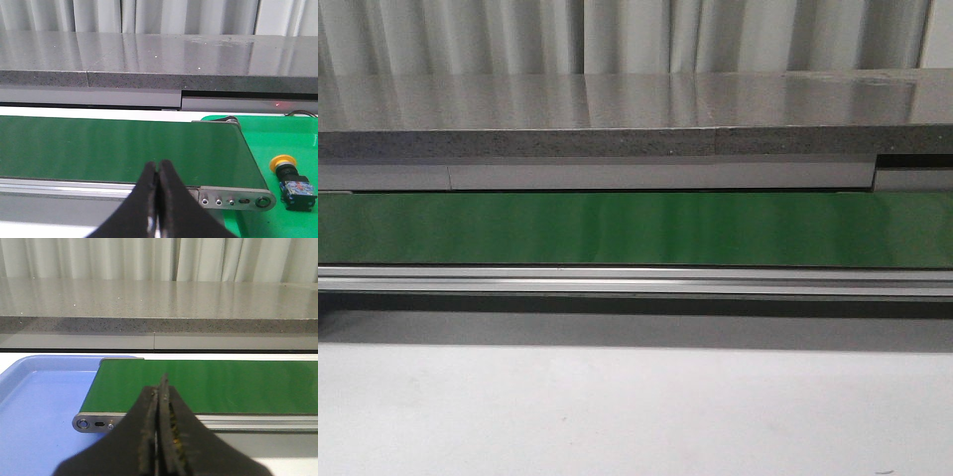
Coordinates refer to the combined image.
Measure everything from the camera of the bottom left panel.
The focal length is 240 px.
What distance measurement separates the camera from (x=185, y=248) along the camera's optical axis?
1.086m

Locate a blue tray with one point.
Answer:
[40, 406]

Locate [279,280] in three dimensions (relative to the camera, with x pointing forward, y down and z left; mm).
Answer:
(1168, -310, -573)

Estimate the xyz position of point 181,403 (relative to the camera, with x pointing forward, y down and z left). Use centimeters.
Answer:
(9.8, 2.3, -0.9)

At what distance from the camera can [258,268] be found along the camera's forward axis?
1142 mm

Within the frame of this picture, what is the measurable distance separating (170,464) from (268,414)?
0.278 metres

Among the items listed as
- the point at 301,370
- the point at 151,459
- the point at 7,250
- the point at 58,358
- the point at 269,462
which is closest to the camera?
the point at 151,459

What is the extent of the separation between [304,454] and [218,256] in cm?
94.9

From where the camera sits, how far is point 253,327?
60.3 centimetres

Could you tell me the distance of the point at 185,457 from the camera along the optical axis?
0.065m

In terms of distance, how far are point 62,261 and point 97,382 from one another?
2.972 feet

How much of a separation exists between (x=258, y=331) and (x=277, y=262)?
69.8 centimetres

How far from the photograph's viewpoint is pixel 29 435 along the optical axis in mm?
351

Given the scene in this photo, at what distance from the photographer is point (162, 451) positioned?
0.257ft

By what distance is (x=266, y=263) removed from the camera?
1.135 m

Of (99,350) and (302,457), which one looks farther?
(99,350)

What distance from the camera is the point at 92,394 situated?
0.338 metres

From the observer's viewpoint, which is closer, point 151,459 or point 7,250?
point 151,459
